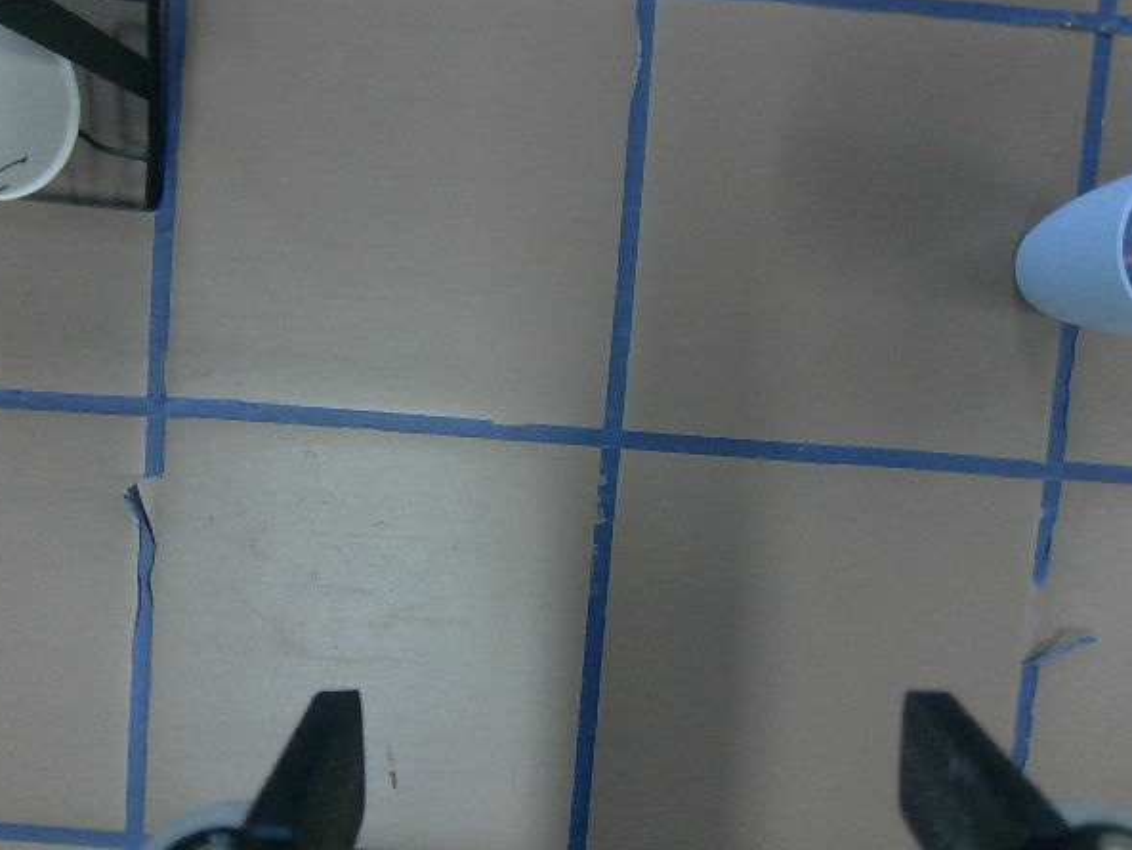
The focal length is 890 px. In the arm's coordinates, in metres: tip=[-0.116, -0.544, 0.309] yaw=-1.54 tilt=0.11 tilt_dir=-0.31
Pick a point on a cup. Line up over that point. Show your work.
Cup: at (1096, 258)
Going straight down, the gripper lands at: (564, 493)
Gap right in the picture ≈ 0.233 m
Gap up in the picture ≈ 0.110 m
Picture right, in the arm's axes = (cos(yaw), sin(yaw)) = (cos(-1.54), sin(-1.54)) = (0.031, -1.000)
Picture up, in the arm's axes = (-sin(yaw), cos(yaw)) = (1.000, 0.031)
Move = gap right × picture right + gap up × picture up = 0.233 × (0.031, -1.000) + 0.110 × (1.000, 0.031) = (0.117, -0.230) m
New position = tip + move = (-0.116, -0.544) + (0.117, -0.230) = (0.001, -0.774) m
Distance to move = √(0.117² + (-0.230)²) = 0.258 m
Lined up before moving (within 0.02 m)? 0.258 ≥ 0.02, so no
